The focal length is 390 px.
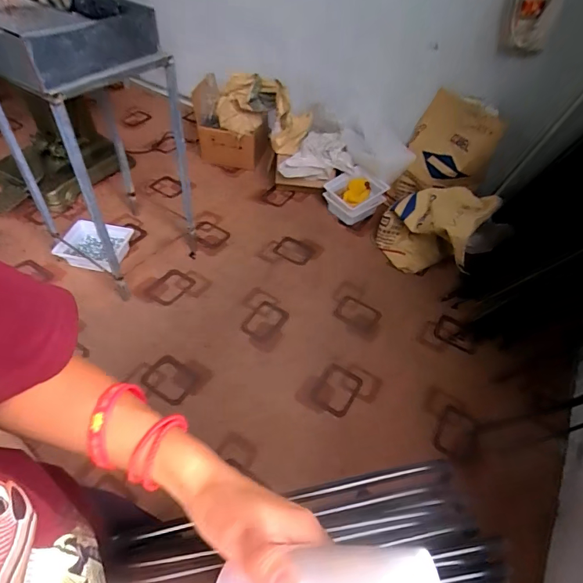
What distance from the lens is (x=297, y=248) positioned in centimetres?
185.1

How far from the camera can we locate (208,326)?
154.6 centimetres

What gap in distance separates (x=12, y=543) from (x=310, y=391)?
122.7 centimetres

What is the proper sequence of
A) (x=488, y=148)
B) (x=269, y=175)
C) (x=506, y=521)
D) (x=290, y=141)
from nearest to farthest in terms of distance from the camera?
(x=506, y=521) < (x=488, y=148) < (x=290, y=141) < (x=269, y=175)

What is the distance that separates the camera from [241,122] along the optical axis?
2.075m

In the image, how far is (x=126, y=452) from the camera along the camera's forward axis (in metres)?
0.289

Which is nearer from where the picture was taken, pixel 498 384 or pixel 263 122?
pixel 498 384

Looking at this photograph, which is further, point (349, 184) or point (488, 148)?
point (349, 184)

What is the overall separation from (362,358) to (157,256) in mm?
1044

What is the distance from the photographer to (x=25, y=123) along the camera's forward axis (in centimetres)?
183.0

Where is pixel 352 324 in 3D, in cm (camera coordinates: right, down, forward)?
(25.4, 13.7, 163.7)

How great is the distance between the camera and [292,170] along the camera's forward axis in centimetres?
190.3

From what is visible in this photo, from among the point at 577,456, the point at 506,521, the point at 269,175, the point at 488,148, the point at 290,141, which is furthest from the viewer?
the point at 269,175

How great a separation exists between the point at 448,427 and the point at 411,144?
1342 millimetres

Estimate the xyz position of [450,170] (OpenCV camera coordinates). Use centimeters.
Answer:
(73.3, -55.9, 180.9)

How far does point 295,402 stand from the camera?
4.525ft

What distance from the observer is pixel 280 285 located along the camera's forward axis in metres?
1.827

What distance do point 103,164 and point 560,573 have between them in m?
2.532

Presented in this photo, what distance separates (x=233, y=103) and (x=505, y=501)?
2119 millimetres

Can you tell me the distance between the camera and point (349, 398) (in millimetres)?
1408

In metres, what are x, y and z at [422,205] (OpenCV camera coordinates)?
(0.566, -0.371, 1.694)

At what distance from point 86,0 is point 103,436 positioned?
5.145 ft

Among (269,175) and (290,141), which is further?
(269,175)
